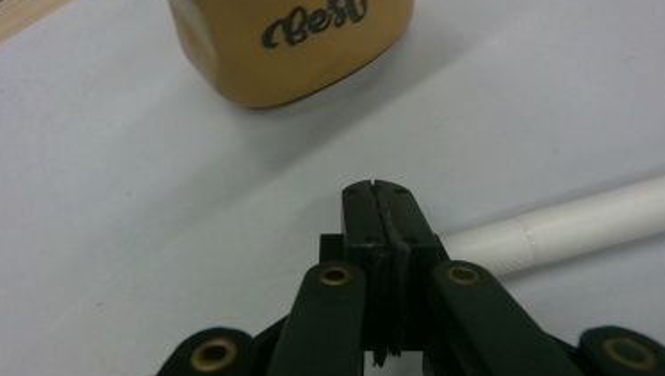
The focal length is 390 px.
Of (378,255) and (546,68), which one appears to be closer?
(378,255)

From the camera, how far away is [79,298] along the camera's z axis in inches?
4.86

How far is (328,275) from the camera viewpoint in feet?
0.228

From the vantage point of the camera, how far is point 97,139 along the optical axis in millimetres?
154

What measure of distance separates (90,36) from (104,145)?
0.073 m

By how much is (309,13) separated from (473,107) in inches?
2.28

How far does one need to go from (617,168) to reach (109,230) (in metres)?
0.158

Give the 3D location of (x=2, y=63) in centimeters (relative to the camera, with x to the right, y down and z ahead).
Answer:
(-16.5, -6.2, 19.5)

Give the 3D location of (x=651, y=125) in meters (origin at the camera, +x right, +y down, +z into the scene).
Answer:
(0.090, -0.018, 0.106)

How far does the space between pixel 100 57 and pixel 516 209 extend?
0.608 feet

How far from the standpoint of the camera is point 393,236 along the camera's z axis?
7.6 centimetres

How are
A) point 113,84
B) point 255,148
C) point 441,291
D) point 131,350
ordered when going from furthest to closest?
1. point 113,84
2. point 255,148
3. point 131,350
4. point 441,291

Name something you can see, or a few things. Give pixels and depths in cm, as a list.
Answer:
- pen (607, 218): 8.9 cm

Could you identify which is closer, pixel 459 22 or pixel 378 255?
pixel 378 255

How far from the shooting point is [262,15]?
10.2cm

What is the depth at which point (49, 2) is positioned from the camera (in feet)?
0.828

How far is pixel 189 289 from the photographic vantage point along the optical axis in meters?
0.116

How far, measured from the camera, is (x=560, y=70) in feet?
0.394
